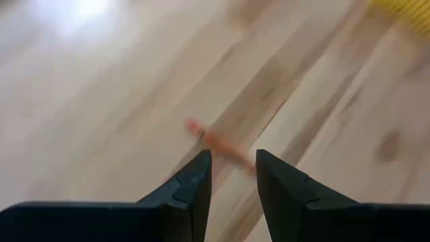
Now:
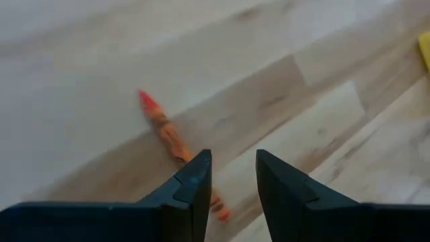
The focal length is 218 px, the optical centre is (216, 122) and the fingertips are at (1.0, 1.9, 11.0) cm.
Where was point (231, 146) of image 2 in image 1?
[251, 132]
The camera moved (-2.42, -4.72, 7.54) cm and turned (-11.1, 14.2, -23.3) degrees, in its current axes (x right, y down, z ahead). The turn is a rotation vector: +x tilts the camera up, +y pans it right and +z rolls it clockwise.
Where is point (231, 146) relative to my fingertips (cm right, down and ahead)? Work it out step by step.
Same point in image 1: (251, 132)
Lens distortion: small
Without the rotation = (251, 132) rotated by (11.1, -14.2, 23.3) degrees = (200, 93)
Shift in y = 93 - 146 = -53 px
Pixels from centre = 93 - 122 = -29 px
Depth = (focal length * move down - pixels from centre * move ahead) / shift = (218 * (-4.72) - (-29) * 7.54) / (-53) = (-1028.96 - (-218.66)) / (-53) = -810.3 / (-53) = 15.3 cm
Right of the camera = (x - centre x) * depth / focal length = (231 - 216) * 15.3 / 218 = 1.1 cm
Down from the camera = (y - centre y) * depth / focal length = (146 - 122) * 15.3 / 218 = 1.7 cm
From the fingertips = (right, down, depth) - fingertips = (1.1, 1.7, 15.3) - (1.0, 1.9, 11.0) = (0.1, -0.2, 4.3) cm
Between the fingers? no
